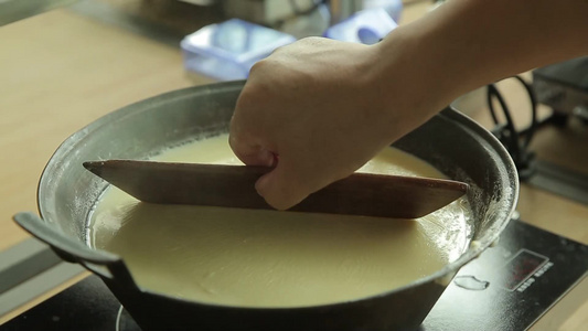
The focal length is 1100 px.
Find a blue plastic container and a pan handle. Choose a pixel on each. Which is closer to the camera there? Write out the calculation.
Blue plastic container: pixel (230, 49), depth ≈ 125.0 cm
Pan handle: pixel (76, 251), depth ≈ 69.1 cm
Compare the depths: 69.1 < 125.0
Closer: pan handle
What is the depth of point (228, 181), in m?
0.860
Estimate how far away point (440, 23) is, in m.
0.754
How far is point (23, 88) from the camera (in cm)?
103.3
